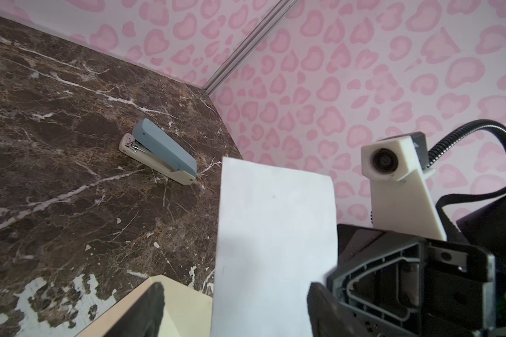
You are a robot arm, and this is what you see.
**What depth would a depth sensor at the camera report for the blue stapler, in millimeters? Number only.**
358

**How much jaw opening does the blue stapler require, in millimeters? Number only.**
67

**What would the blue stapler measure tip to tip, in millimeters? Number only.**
130

